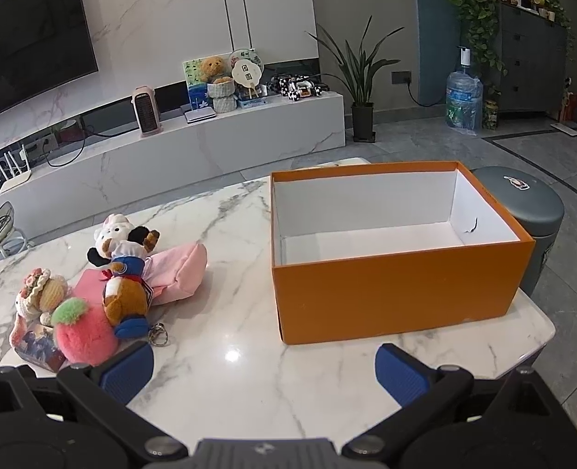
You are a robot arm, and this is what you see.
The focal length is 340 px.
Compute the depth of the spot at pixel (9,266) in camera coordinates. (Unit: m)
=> 0.582 m
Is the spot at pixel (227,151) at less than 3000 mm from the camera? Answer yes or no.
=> Yes
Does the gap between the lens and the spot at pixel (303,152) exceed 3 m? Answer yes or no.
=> No
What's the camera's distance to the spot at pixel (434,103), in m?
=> 2.292 m
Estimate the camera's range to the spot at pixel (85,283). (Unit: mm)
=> 474 mm
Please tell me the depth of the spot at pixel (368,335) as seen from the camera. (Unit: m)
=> 0.379 m
